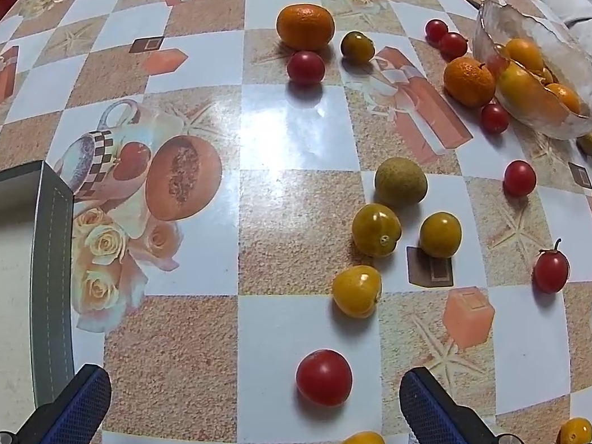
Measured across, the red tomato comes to 2.3 cm.
